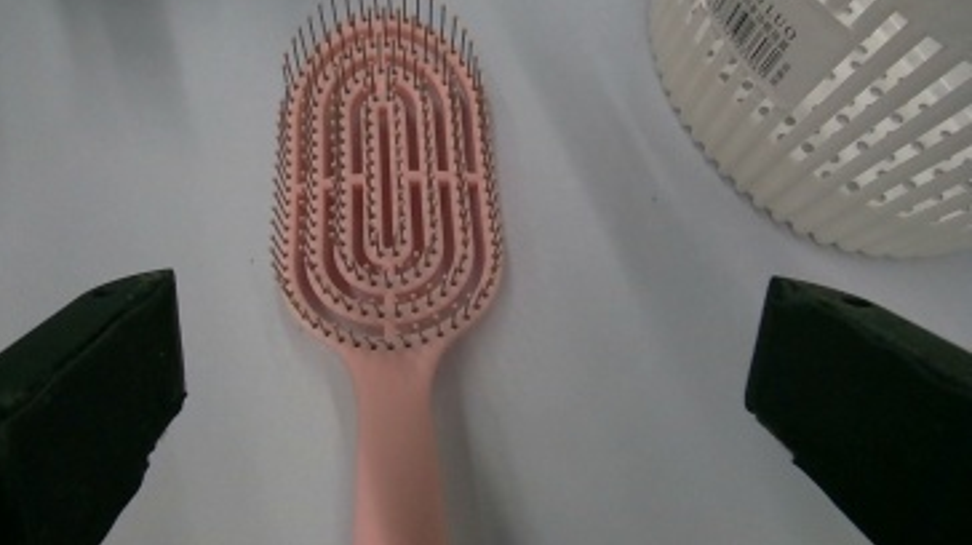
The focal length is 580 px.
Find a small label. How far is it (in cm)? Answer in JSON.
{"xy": [789, 38], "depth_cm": 14.4}
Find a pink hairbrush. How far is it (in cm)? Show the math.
Location: (388, 244)
Edges: (279, 273), (498, 273)
Size in the image = 498 - 279 = 219 px
Actual size ≈ 6.9 cm
Depth = focal length × actual size / size in the image = 580 × 6.9 / 219 = 18.3 cm
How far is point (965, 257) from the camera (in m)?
0.188
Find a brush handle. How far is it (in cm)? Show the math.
Location: (399, 500)
Edges: (357, 460), (437, 459)
Size in the image = √((437 - 357)² + (460 - 459)²) = 80 px
Actual size ≈ 2.1 cm
Depth = focal length × actual size / size in the image = 580 × 2.1 / 80 = 15.2 cm
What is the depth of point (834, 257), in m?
0.189
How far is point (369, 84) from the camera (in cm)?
20.1
